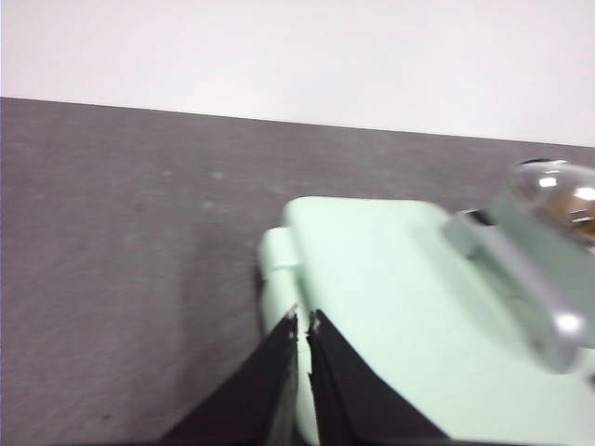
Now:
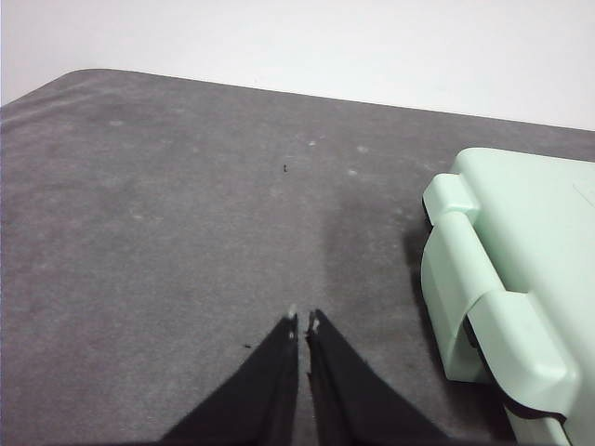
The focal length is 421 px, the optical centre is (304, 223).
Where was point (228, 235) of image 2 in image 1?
[81, 299]
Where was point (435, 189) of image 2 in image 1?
[267, 245]
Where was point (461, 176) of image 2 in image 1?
[289, 229]
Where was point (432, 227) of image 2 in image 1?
[264, 281]
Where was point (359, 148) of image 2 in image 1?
[215, 174]
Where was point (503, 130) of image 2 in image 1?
[346, 140]
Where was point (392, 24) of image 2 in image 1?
[239, 43]
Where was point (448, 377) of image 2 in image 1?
hidden
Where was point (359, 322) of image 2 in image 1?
[211, 371]
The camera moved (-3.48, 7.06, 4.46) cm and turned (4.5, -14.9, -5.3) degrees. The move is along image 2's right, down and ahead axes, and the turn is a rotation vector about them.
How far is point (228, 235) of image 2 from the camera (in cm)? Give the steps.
Same point in image 1: (81, 299)
Lens distortion: small
With the camera's turn undone = (81, 299) rotated by (-4.5, 14.9, 5.3) degrees = (198, 310)
Shift in y = 310 - 235 = 75 px
Pixels from centre = 310 - 223 = 87 px
Depth = (focal length · move down - pixels from centre · move ahead) / shift = (421 · 7.06 - 87 · 4.46) / 75 = (2972.26 - 388.02) / 75 = 2584.24 / 75 = 34.5 cm
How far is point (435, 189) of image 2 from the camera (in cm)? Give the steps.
Same point in image 1: (267, 245)
Lens distortion: small
With the camera's turn undone = (267, 245) rotated by (-4.5, 14.9, 5.3) degrees = (374, 280)
Shift in y = 280 - 189 = 91 px
Pixels from centre = 280 - 223 = 57 px
Depth = (focal length · move down - pixels from centre · move ahead) / shift = (421 · 7.06 - 57 · 4.46) / 91 = (2972.26 - 254.22) / 91 = 2718.04 / 91 = 29.9 cm
